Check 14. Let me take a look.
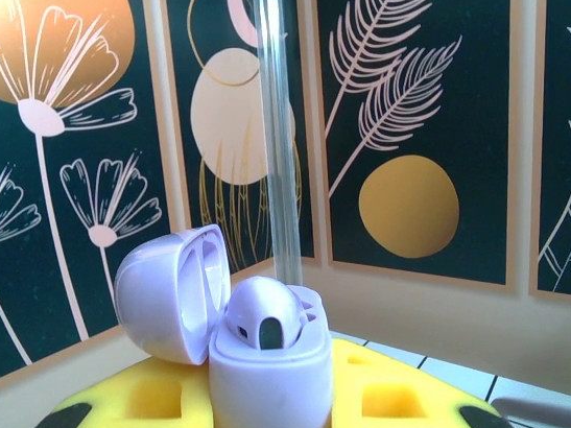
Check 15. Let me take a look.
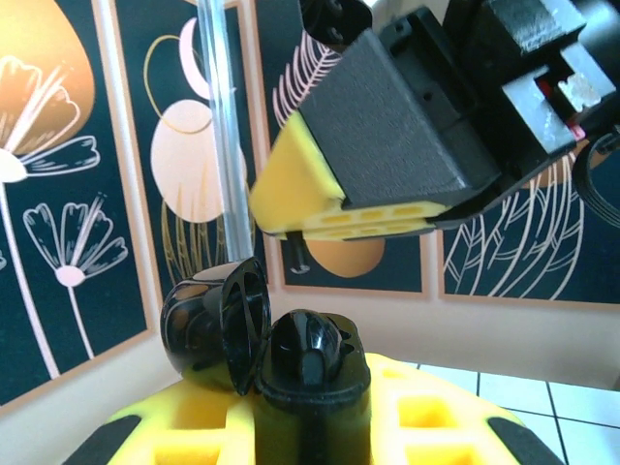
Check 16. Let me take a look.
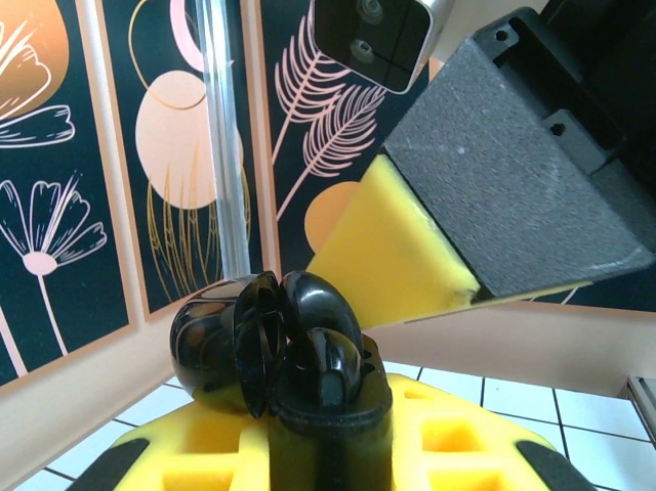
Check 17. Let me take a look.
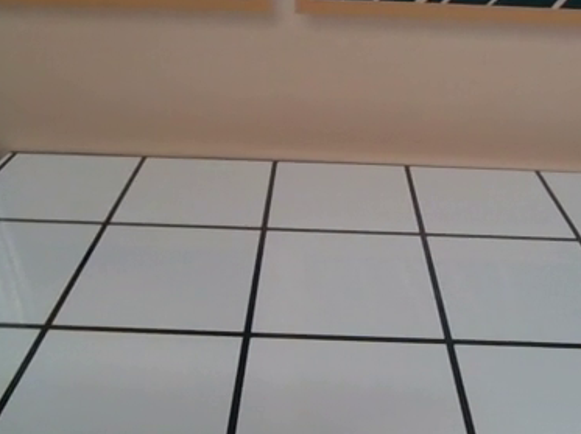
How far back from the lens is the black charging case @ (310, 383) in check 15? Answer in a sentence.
The scene depth at the black charging case @ (310, 383) in check 15 is 63 mm.
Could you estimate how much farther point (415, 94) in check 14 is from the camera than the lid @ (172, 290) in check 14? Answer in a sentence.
From the viewpoint, point (415, 94) in check 14 is farther than the lid @ (172, 290) in check 14 by approximately 608 mm.
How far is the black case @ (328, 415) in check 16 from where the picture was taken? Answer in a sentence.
Relative to the camera, the black case @ (328, 415) in check 16 sits at a depth of 58 mm.
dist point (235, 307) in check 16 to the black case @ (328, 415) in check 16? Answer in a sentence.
The distance of point (235, 307) in check 16 from the black case @ (328, 415) in check 16 is about 24 mm.
